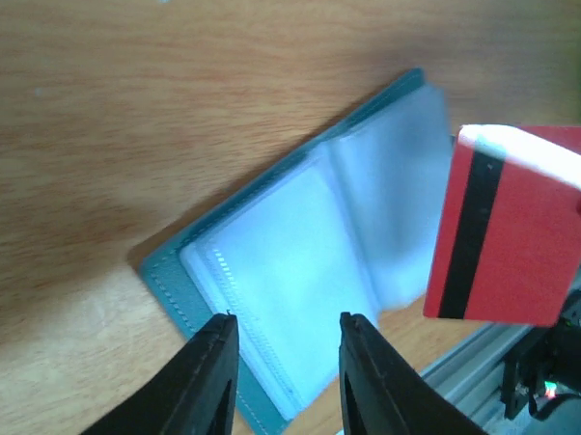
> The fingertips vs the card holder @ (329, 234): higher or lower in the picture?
lower
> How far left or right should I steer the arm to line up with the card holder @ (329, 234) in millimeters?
right: 16 millimetres
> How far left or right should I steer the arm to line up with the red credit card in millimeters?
right: 80 millimetres
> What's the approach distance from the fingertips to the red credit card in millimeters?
around 45 millimetres
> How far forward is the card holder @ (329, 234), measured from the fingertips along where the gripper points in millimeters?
around 62 millimetres
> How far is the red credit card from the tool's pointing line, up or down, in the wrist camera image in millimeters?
up: 2 millimetres
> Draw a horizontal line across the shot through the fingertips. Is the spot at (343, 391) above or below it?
below
